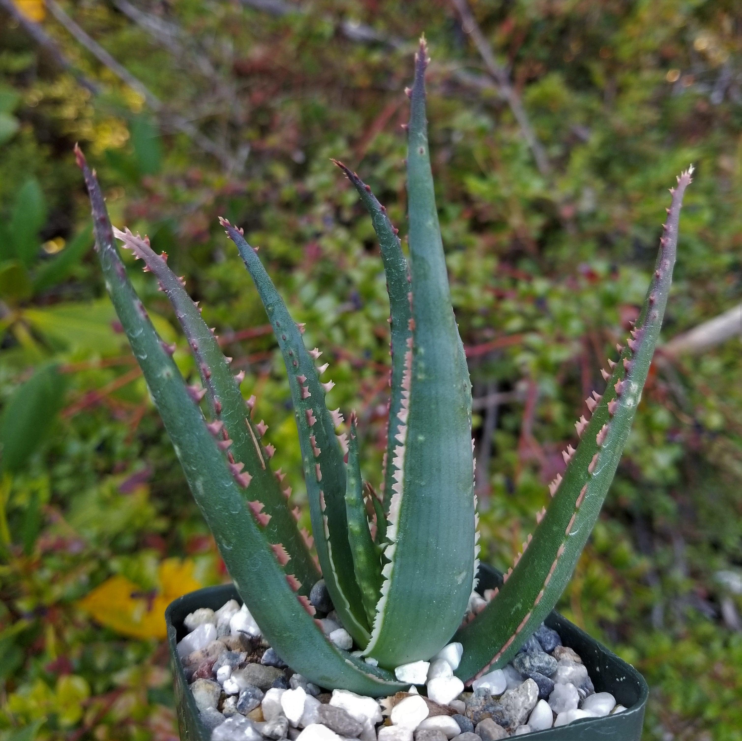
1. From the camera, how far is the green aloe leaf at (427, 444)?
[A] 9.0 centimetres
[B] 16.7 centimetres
B
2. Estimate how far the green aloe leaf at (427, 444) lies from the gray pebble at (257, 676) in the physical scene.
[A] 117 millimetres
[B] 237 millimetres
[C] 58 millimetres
C
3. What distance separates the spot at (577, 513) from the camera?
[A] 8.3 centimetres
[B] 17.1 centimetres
B
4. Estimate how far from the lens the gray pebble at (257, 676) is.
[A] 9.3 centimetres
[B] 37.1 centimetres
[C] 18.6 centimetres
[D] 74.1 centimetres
C
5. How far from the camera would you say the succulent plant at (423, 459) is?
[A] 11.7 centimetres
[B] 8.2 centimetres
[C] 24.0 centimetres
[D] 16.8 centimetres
D
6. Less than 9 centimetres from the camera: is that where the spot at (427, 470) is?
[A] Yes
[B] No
B
